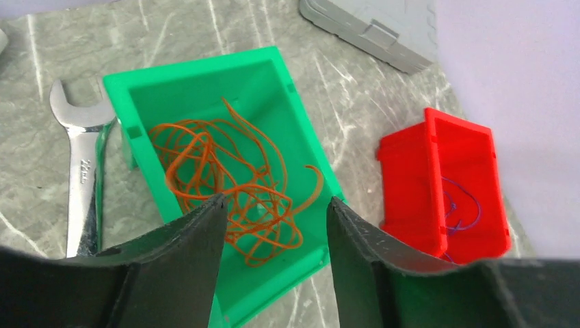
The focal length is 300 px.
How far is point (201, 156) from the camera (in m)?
0.24
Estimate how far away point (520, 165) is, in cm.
48.8
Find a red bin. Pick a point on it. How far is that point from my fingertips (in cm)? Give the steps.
Where the fingertips would meet: at (277, 200), depth ≈ 14.9 cm
Red bin: at (457, 195), depth ≈ 36.7 cm
Ahead = object depth − fingertip depth = 36.7 − 14.9 = 21.8 cm
Right of the fingertips ≈ 21.7 cm
Down from the fingertips ≈ 1.9 cm
Distance = √(ahead² + right² + down²) = √(21.8² + 21.7² + 1.9²) = 30.8 cm
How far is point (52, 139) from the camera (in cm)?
20.7
